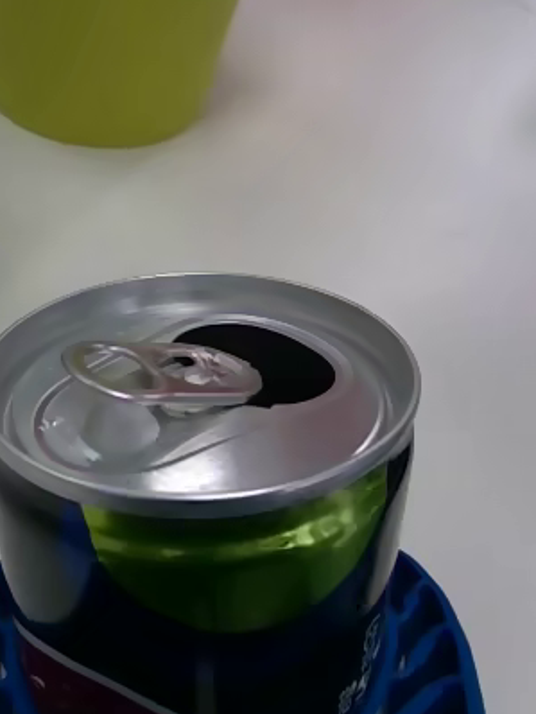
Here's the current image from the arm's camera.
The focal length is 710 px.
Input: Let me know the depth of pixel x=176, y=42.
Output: About 0.383 m.
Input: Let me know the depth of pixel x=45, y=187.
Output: About 0.392 m.
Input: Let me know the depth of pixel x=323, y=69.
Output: About 0.550 m.
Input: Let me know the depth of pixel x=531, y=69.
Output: About 0.635 m.
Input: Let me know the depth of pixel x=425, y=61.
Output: About 0.599 m.
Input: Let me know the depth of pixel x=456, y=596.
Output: About 0.302 m.
